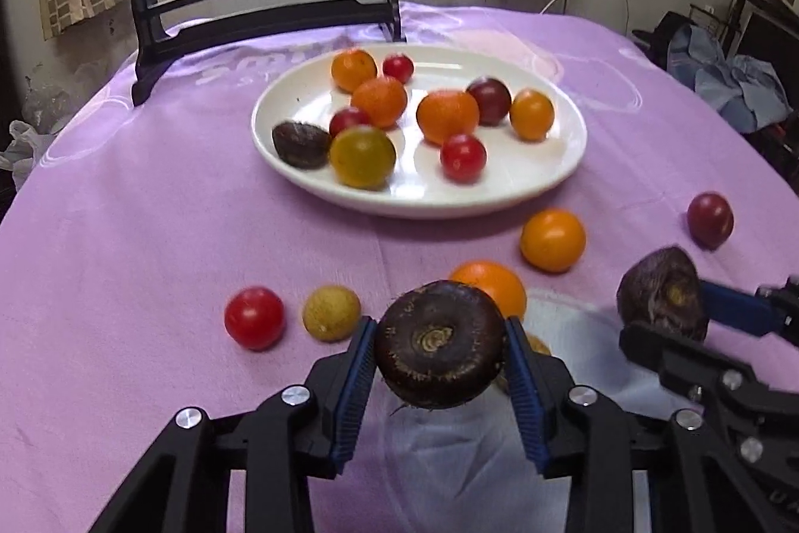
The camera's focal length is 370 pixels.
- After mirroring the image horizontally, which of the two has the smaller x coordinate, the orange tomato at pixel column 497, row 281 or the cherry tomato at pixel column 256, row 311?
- the orange tomato
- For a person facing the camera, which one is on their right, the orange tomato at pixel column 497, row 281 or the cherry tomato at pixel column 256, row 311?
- the cherry tomato
